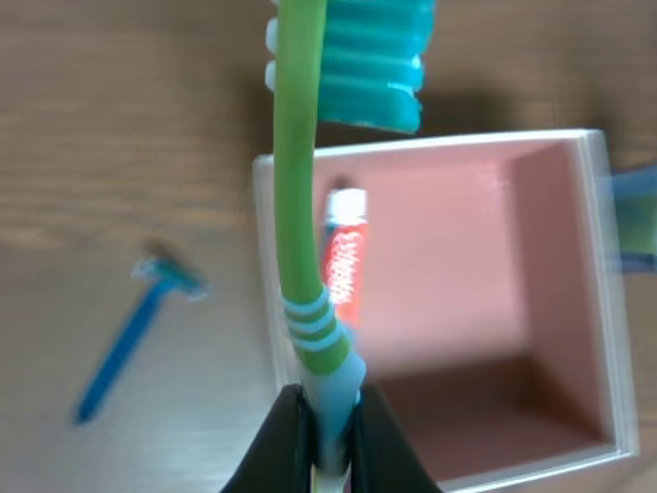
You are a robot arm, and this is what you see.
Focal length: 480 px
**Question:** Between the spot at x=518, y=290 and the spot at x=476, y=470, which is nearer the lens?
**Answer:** The spot at x=476, y=470.

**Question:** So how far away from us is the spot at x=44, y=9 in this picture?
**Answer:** 302 millimeters.

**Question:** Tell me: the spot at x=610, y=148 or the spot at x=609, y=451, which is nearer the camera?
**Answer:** The spot at x=609, y=451.

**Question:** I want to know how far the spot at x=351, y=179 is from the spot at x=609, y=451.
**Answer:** 232 millimeters.

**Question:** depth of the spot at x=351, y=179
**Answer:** 338 millimeters.

